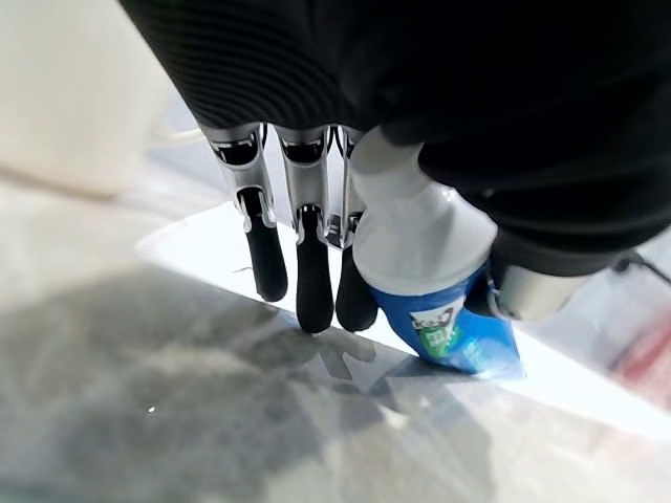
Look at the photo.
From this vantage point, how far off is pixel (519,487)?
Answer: 13.7 cm
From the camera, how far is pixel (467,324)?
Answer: 15.2 cm
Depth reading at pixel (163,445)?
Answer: 9.3 cm
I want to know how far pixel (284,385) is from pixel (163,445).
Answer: 4.5 cm
